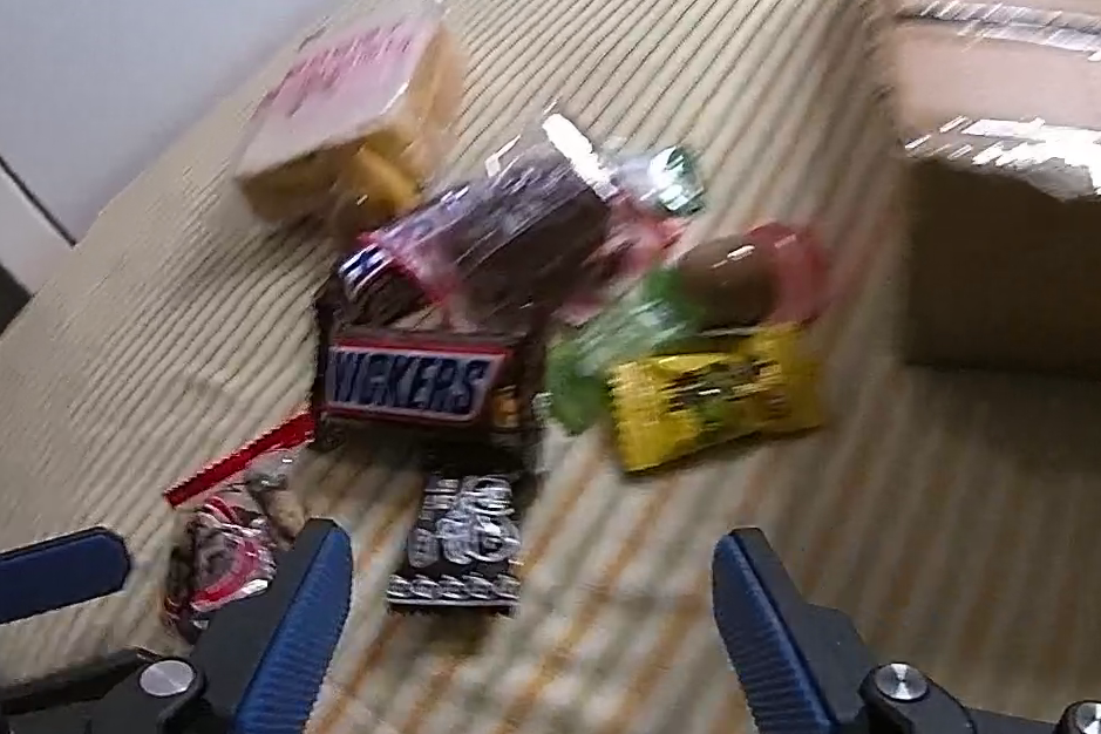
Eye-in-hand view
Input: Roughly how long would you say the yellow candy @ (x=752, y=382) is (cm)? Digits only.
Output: 5.0
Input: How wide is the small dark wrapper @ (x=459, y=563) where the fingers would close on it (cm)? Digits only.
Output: 2.6
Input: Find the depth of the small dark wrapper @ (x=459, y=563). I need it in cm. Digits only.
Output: 15.3
